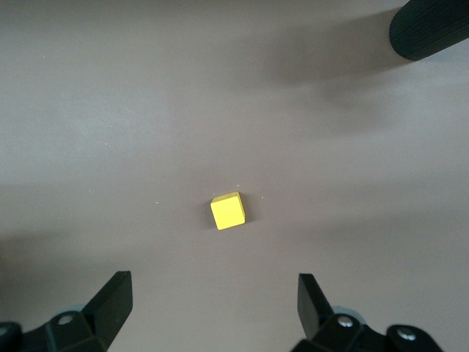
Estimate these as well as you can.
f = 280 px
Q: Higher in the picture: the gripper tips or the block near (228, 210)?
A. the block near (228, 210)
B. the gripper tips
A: A
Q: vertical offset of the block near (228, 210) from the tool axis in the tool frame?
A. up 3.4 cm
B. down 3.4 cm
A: B
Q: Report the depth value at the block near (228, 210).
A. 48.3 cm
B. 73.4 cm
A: A
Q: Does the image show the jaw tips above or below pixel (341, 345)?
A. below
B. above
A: B
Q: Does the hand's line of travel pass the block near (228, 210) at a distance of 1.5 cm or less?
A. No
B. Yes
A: A
